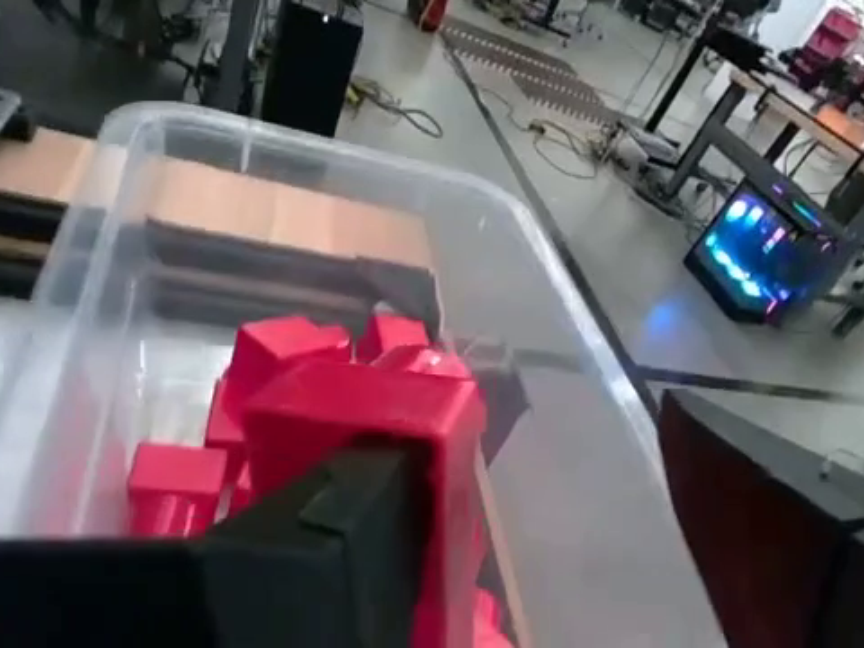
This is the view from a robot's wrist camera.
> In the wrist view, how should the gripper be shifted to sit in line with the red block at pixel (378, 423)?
26 mm to the left, 13 mm up.
